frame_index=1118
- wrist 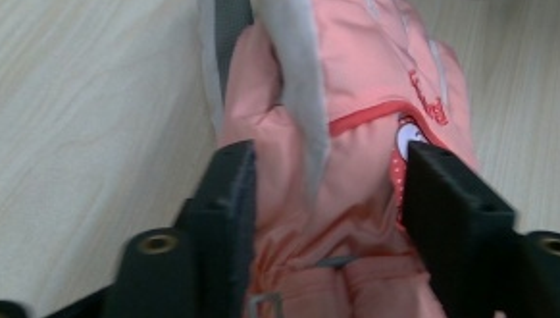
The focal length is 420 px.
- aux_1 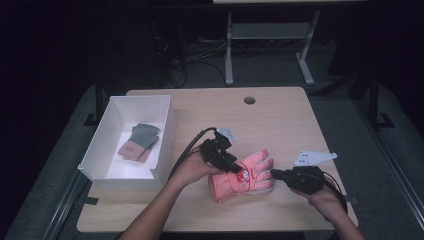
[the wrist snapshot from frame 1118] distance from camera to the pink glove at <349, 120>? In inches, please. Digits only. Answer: 4
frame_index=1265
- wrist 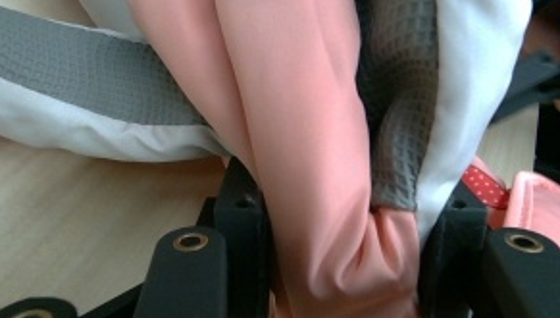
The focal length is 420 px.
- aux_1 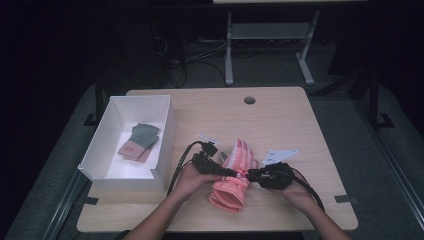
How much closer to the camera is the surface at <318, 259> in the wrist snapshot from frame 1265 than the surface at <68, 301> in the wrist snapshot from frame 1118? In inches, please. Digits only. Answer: 3
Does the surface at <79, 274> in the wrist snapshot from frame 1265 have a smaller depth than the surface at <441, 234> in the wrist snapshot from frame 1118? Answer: No
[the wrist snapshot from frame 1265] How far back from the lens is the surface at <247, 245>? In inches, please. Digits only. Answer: 3
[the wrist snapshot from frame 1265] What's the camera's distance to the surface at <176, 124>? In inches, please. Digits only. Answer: 3
